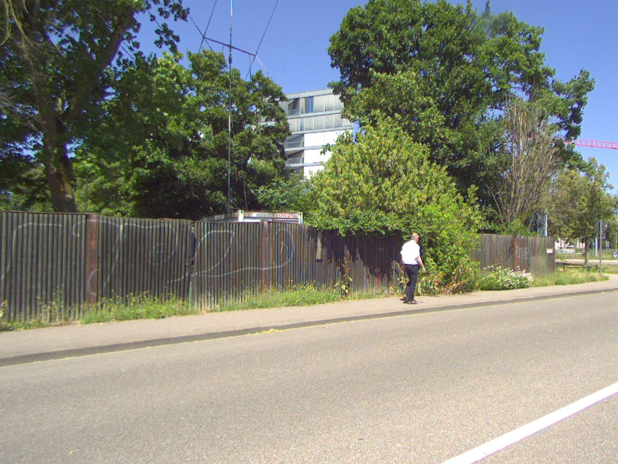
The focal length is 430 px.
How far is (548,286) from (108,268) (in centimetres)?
1483

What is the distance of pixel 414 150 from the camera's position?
17779 mm

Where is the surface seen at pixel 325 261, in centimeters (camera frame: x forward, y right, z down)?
(1226, 49, 80)

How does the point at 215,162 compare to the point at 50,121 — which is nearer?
the point at 50,121

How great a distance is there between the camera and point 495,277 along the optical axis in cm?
1531

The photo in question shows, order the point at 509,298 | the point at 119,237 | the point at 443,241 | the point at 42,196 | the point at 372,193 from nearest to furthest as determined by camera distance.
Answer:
the point at 119,237, the point at 509,298, the point at 443,241, the point at 372,193, the point at 42,196

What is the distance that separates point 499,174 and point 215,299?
16856 mm

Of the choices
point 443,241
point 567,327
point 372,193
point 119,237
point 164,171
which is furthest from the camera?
point 164,171

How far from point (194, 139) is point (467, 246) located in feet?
68.6

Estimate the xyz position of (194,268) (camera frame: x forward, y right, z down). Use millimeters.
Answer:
(9986, -2613, 814)

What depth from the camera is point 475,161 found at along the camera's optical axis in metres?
21.0

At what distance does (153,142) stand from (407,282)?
2220cm

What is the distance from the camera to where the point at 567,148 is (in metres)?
24.7

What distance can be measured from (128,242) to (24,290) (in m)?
2.00

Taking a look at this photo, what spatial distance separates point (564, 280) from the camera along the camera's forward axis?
61.0 feet

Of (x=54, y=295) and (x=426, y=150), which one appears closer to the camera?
(x=54, y=295)

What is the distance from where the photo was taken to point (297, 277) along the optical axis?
1172 cm

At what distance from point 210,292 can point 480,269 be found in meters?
10.2

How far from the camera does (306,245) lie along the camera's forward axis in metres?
11.9

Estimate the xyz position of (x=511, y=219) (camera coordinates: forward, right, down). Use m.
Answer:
(17.59, 8.29, -0.49)

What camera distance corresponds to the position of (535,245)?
19126 millimetres

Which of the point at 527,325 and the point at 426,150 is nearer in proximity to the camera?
the point at 527,325

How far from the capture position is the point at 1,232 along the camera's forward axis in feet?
26.2
